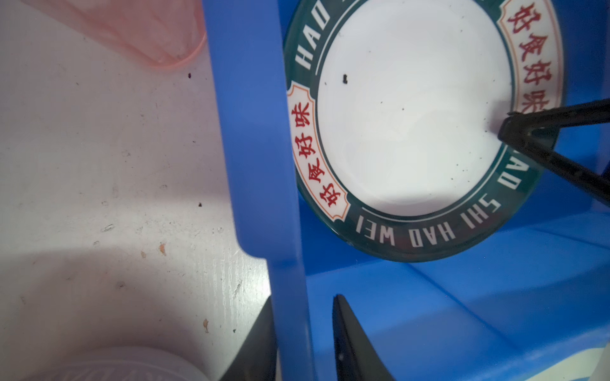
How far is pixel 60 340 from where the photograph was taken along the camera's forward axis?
0.141m

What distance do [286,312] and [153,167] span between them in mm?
128

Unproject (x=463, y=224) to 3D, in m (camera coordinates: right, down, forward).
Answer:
(0.119, 0.026, 0.161)

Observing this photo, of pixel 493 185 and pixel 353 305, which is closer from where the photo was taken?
pixel 353 305

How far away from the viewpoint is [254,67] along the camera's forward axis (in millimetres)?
58

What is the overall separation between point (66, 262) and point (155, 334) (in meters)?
0.073

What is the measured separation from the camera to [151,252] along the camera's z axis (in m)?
0.147

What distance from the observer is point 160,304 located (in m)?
0.152

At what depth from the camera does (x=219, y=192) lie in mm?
152

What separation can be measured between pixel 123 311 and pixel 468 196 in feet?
0.870

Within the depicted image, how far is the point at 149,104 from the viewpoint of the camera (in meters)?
0.136

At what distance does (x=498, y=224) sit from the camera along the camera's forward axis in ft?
0.510

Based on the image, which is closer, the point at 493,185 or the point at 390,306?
the point at 390,306

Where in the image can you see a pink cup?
(149,32)

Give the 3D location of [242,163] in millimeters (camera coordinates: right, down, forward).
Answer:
(-19, -7, 62)

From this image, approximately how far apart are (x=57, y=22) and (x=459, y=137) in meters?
0.268

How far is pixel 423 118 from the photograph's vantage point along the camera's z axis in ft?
0.516

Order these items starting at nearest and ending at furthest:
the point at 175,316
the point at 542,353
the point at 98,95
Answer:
the point at 542,353 → the point at 98,95 → the point at 175,316
